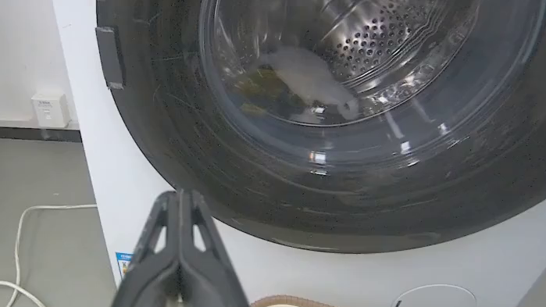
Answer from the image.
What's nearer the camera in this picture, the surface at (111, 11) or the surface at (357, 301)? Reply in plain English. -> the surface at (111, 11)
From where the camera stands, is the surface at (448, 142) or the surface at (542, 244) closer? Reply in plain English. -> That's the surface at (448, 142).
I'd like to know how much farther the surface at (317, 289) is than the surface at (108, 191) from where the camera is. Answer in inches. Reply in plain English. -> It's 4.1 in farther away.
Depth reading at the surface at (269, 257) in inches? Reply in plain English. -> Looks like 22.1 in.
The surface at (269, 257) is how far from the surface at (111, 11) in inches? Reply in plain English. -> Somewhere around 15.3 in.
